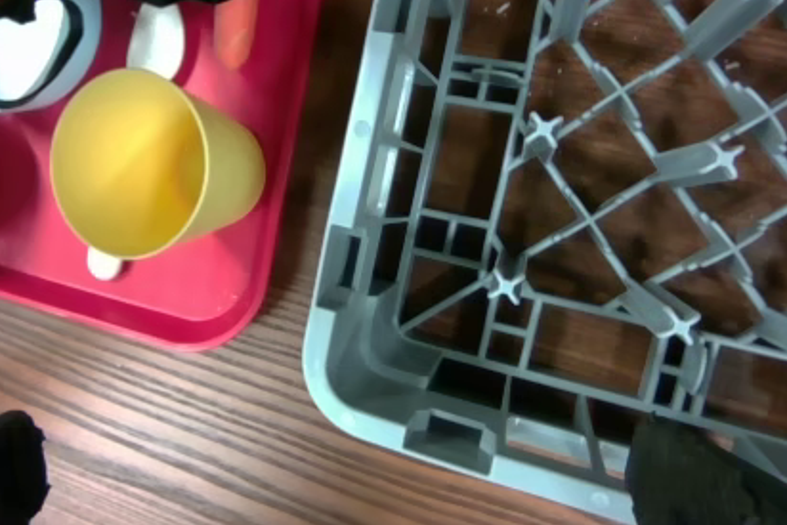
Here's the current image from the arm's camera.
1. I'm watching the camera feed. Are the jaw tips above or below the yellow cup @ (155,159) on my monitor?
below
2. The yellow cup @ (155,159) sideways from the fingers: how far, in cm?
9.0 cm left
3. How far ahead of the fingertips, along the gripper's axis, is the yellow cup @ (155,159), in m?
~0.219 m
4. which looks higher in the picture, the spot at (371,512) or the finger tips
the finger tips
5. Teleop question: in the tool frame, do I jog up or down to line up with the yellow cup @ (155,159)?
down
